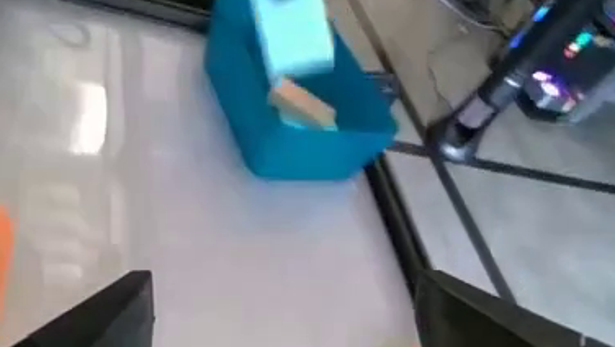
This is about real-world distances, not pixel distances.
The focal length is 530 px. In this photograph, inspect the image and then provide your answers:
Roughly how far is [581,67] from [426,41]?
2.481 feet

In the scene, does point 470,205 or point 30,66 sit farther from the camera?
point 470,205

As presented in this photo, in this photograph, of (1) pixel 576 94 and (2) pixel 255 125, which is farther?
(1) pixel 576 94

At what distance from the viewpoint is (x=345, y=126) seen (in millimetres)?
520

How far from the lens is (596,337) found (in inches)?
76.01

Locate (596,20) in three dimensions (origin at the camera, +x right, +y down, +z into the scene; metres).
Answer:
(1.336, -0.711, 2.761)

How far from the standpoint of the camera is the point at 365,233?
465 millimetres

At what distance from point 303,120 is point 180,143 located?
4.67 inches

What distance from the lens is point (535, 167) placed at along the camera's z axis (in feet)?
8.561

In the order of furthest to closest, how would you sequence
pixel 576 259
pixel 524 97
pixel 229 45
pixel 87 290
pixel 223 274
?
pixel 524 97 → pixel 576 259 → pixel 229 45 → pixel 223 274 → pixel 87 290

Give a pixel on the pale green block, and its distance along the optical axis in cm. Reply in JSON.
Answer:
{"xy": [288, 17], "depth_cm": 22.8}

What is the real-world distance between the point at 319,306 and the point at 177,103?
0.219 m

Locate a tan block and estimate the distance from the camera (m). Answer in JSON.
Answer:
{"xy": [303, 103], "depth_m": 0.494}

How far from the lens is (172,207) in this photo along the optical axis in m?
0.386

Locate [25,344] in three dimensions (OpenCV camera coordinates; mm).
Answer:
(-38, 23, 66)

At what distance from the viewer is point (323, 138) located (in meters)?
0.427

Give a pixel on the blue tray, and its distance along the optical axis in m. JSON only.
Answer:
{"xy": [342, 146], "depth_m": 0.444}

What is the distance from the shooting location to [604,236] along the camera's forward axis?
2.446m

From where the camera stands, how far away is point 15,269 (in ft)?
0.970

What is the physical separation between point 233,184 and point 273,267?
0.081m
